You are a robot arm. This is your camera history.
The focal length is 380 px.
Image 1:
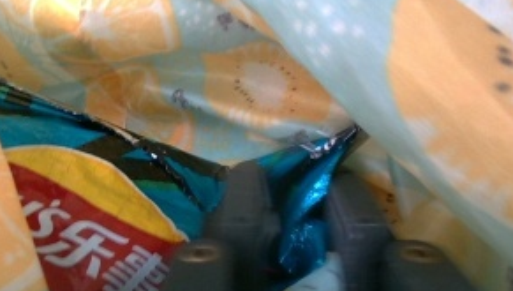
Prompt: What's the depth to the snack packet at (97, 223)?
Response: approximately 7.8 cm

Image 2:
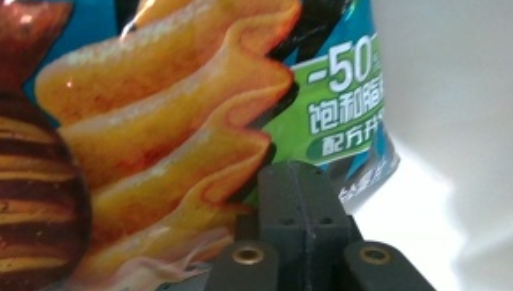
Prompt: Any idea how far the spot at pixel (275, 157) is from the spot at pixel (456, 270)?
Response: approximately 8.8 cm

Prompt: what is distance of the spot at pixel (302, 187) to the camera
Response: approximately 9.5 cm

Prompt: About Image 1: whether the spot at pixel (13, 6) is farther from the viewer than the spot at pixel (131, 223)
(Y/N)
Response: Y

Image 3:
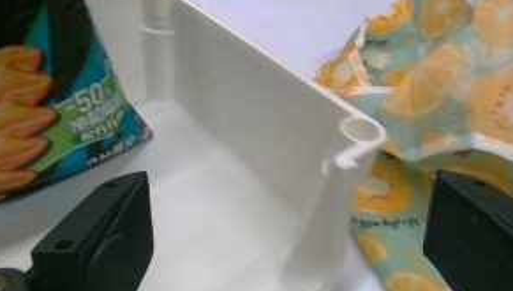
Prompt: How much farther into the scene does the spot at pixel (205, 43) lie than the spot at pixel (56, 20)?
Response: approximately 7.3 cm

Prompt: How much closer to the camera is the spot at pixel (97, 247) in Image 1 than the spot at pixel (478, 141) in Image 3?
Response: 9.9 cm

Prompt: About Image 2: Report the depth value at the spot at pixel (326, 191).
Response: approximately 9.3 cm

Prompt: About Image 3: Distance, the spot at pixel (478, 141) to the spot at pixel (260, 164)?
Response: approximately 11.4 cm

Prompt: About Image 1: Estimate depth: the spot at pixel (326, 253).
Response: approximately 8.5 cm

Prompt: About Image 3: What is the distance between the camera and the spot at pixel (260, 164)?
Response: approximately 23.0 cm

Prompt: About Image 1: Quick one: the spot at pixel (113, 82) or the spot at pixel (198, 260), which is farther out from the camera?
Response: the spot at pixel (113, 82)

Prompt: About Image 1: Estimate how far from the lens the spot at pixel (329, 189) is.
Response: approximately 9.3 cm

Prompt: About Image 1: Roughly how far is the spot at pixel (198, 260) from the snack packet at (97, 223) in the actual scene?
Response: approximately 2.6 cm

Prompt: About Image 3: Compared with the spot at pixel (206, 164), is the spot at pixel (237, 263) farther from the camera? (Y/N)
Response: N

